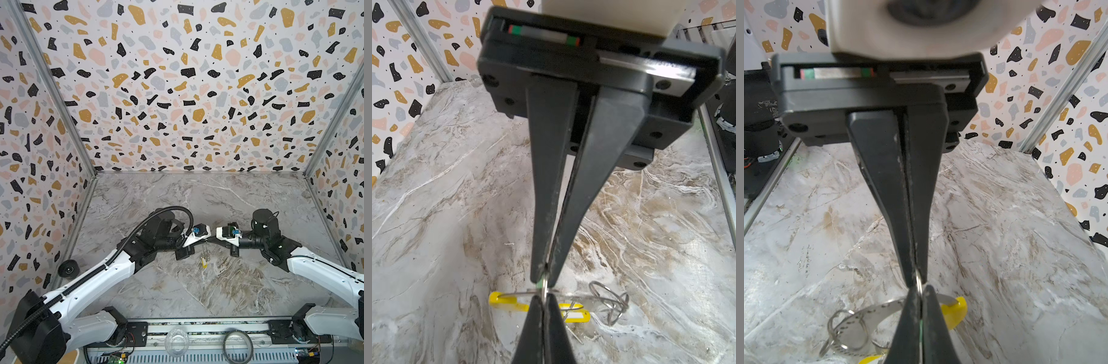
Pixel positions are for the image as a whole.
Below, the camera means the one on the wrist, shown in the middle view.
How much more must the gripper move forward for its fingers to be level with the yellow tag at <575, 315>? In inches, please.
4in

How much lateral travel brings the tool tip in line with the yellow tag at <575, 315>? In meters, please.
Right: 0.05m

